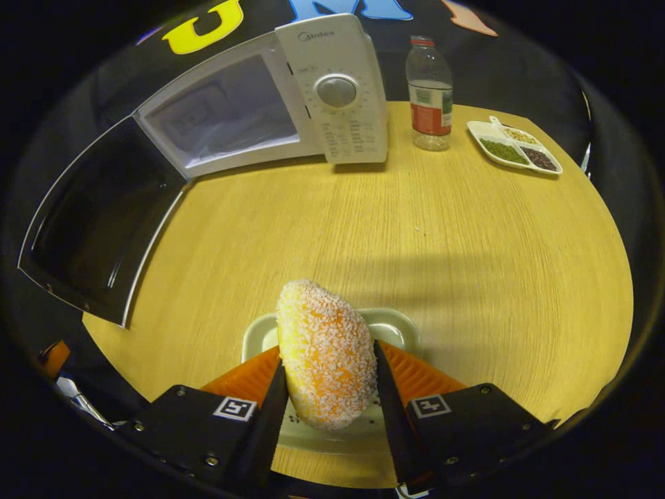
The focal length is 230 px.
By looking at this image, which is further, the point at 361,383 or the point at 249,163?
the point at 249,163

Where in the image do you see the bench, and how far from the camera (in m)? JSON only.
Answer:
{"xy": [441, 235], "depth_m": 0.200}

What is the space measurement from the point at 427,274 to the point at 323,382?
5.44 inches

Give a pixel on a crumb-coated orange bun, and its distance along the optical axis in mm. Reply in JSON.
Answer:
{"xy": [325, 350], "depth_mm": 99}

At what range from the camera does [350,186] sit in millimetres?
266

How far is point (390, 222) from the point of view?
22.3 cm

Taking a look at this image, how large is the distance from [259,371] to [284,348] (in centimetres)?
2.0

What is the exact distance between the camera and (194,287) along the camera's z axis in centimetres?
23.5

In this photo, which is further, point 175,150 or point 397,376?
point 175,150

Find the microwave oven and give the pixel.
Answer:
[275, 104]

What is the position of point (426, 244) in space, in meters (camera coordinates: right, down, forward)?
(0.090, -0.006, 0.199)

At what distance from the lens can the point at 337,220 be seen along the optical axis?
239 millimetres

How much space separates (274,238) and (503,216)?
26.6 cm

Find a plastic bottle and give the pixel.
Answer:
[429, 93]

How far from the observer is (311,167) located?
306mm

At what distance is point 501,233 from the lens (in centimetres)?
18.3

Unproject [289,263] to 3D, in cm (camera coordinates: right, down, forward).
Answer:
(-4.4, 1.6, 22.3)

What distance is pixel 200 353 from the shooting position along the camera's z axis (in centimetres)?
18.5

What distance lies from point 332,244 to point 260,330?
4.65 inches

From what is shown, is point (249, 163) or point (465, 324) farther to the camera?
point (249, 163)

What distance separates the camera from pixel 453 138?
0.930ft
